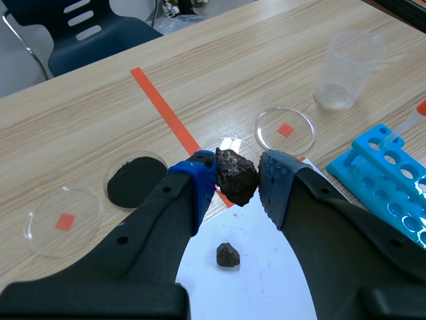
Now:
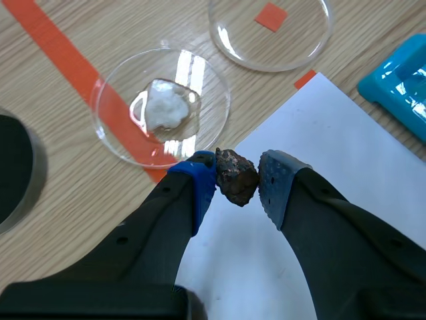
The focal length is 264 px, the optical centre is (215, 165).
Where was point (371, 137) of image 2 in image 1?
hidden
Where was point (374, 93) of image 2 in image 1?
[332, 171]
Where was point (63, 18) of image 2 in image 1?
[183, 118]
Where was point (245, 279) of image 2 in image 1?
[260, 248]
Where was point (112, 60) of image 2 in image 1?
[205, 140]
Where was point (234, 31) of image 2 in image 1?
[266, 134]
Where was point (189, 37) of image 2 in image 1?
[244, 134]
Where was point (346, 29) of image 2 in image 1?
[323, 140]
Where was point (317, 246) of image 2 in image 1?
on the gripper
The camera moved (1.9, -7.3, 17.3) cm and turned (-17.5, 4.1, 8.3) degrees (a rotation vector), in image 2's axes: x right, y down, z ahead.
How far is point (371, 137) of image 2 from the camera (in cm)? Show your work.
Match in image 1: hidden, so can't triangulate
Depth ≈ 17.4 cm
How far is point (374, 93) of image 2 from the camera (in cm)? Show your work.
Match in image 1: (332, 171)
Lens distortion: small
Corrected for the turn = (332, 171) rotated by (17.5, -4.1, -8.3) degrees = (309, 73)
Parallax in x = 309 − 374 = -65 px
Pixels from centre = 309 − 215 = 94 px
Depth = (focal length × move right − pixels from centre × move ahead) / parallax = (264 × 1.9 − 94 × 17.3) / (-65) = (501.6 − 1626.2) / (-65) = -1124.6 / (-65) = 17.3 cm
